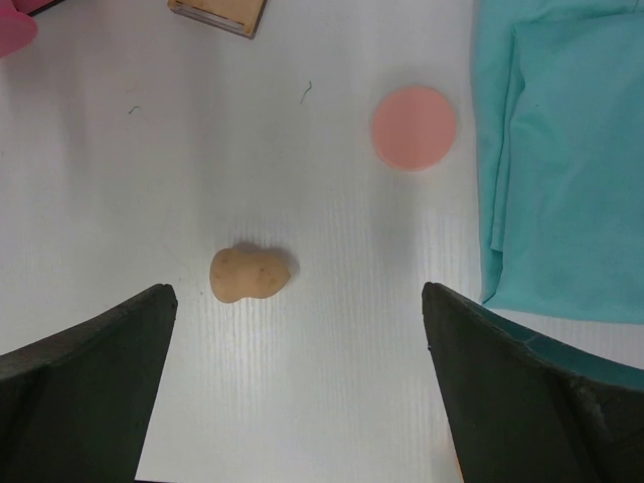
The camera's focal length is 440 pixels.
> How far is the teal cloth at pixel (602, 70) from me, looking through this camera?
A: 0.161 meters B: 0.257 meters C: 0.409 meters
B
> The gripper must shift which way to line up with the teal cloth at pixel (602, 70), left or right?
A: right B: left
A
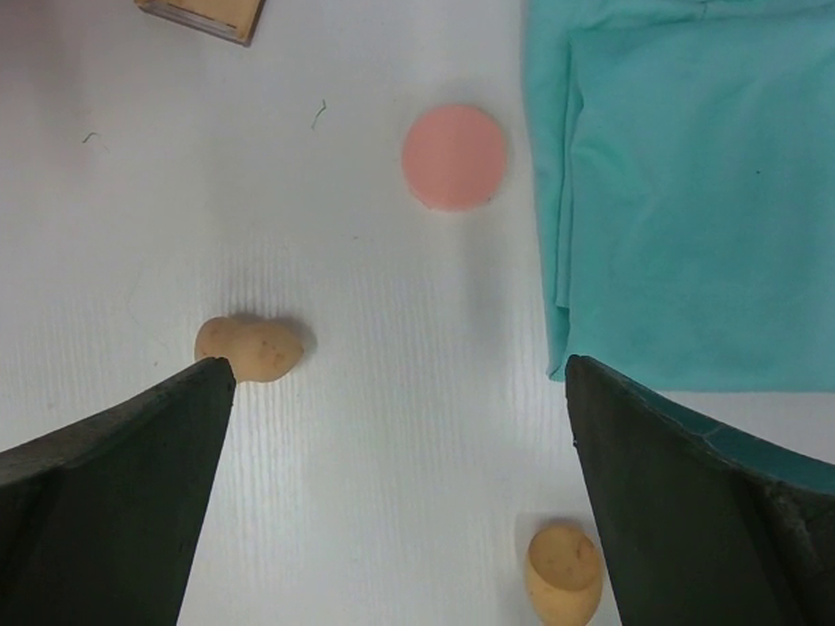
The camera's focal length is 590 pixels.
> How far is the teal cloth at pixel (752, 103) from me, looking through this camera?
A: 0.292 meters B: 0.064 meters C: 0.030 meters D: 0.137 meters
A
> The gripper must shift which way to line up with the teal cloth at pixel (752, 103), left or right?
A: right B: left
A
